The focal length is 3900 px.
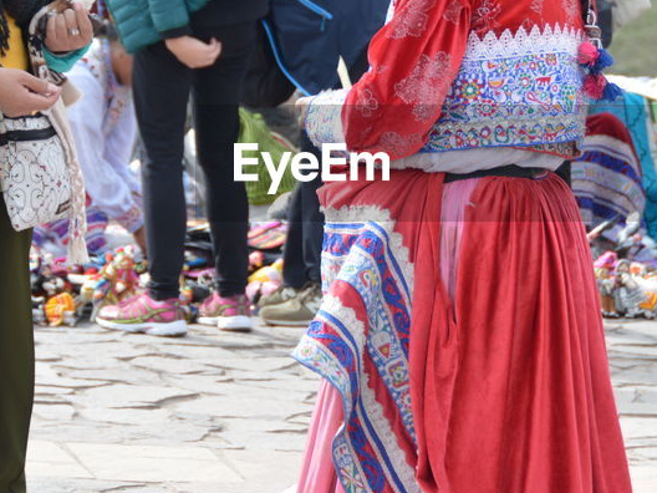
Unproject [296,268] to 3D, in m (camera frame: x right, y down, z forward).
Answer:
(-0.13, 0.09, 15.66)

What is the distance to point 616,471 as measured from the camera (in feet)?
23.5

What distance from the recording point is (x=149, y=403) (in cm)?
1238

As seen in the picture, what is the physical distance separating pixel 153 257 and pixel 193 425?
126 inches

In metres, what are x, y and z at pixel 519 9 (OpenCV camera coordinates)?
(0.35, -0.44, 7.15)

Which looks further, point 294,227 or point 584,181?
point 294,227

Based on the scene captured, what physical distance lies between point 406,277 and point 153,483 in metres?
3.22

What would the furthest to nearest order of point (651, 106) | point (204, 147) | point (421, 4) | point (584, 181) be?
point (651, 106) > point (204, 147) > point (584, 181) > point (421, 4)

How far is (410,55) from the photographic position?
701 cm

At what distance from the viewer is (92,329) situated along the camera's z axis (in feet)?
50.3

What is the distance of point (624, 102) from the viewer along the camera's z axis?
343 inches

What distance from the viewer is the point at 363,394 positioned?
7.17m

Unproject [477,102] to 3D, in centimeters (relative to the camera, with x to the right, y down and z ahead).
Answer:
(27, -26, 716)

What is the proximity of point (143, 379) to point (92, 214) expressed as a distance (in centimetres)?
489

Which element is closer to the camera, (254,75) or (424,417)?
(424,417)

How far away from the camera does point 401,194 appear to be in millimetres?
7276

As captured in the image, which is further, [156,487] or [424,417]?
[156,487]

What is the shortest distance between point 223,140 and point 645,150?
602 centimetres

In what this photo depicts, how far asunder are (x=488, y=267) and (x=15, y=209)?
41.7 inches

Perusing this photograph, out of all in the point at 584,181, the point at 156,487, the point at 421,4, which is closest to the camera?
the point at 421,4

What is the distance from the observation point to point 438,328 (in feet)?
23.3

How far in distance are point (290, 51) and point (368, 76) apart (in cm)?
752

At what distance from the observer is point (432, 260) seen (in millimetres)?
7160
